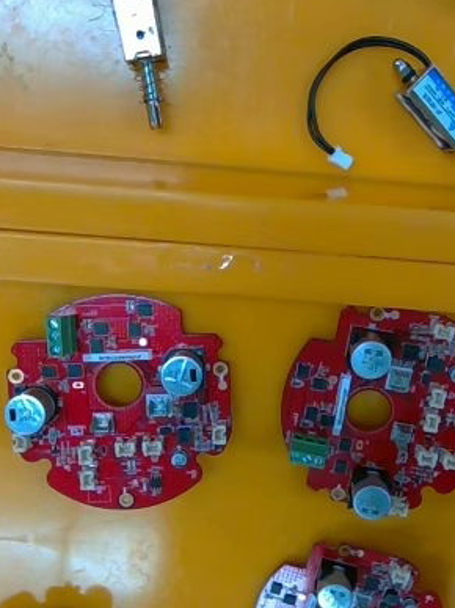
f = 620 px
- Is it the case that point (261, 589) is closer to the camera than point (440, 124)? Return JSON.
- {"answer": false}
- Is it the case that point (118, 222) is closer to the camera than point (195, 450)? Return JSON.
- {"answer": true}
- Is it the case that point (178, 607) is closer to the camera than point (305, 73)? Return JSON.
- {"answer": false}
- Has point (366, 527) got more than 36 centimeters of space between it and the camera? Return JSON.
- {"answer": false}
